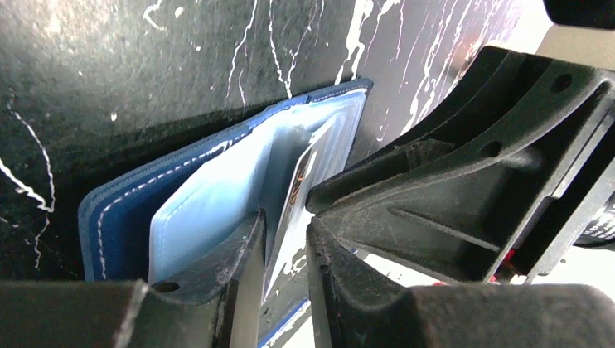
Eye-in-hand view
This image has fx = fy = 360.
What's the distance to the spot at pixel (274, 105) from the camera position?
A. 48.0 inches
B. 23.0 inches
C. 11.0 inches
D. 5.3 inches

D

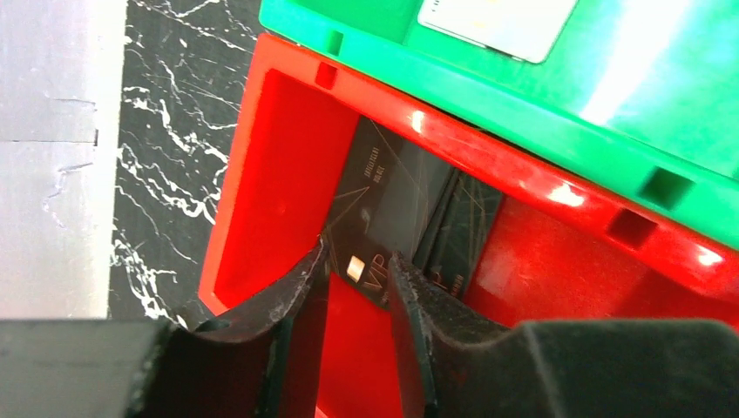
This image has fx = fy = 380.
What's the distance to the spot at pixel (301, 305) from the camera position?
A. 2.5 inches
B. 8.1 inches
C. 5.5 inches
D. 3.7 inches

D

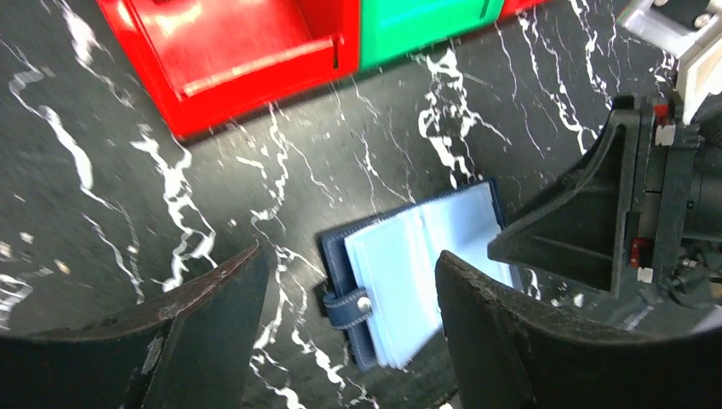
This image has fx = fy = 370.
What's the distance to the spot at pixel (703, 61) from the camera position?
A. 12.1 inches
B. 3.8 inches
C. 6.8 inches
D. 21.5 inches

C

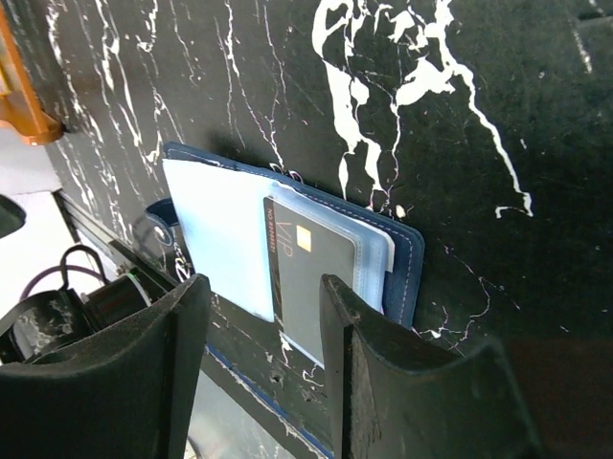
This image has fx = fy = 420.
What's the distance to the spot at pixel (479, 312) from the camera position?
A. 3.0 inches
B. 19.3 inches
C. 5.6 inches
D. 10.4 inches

C

